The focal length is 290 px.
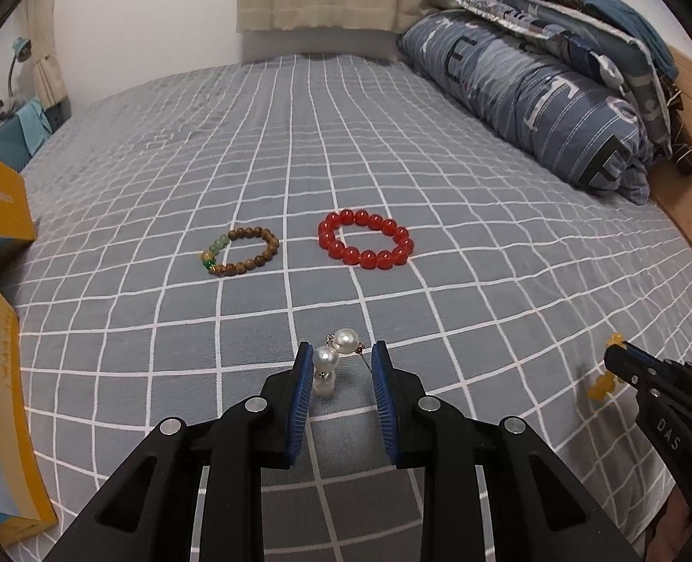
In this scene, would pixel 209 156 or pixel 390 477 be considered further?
pixel 209 156

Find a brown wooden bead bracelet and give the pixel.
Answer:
[240, 250]

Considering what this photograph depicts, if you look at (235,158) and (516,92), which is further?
(516,92)

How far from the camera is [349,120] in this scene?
0.49 metres

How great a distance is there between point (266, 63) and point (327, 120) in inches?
22.06

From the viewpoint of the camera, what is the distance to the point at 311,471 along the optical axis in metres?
0.12

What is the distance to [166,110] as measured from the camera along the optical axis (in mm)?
567

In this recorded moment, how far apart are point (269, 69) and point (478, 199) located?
82.6 centimetres

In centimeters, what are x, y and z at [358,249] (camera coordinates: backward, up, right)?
(-23.2, 2.6, 1.0)

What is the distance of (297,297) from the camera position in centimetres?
19.4

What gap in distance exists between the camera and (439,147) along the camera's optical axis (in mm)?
414

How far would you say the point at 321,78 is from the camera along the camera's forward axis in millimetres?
670

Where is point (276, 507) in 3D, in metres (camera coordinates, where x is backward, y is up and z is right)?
(-0.108, -0.115, -0.035)

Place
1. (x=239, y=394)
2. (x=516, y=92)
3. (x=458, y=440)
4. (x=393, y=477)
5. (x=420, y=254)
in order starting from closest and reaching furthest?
(x=458, y=440)
(x=393, y=477)
(x=239, y=394)
(x=420, y=254)
(x=516, y=92)

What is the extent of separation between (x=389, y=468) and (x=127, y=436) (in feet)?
0.51

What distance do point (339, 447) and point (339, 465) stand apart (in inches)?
0.40

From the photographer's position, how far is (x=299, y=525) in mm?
102

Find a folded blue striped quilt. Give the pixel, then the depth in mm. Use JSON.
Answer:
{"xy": [533, 96], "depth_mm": 375}

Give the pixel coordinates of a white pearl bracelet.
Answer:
(329, 360)

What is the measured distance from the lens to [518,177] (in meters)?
0.36

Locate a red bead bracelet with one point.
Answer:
[365,246]
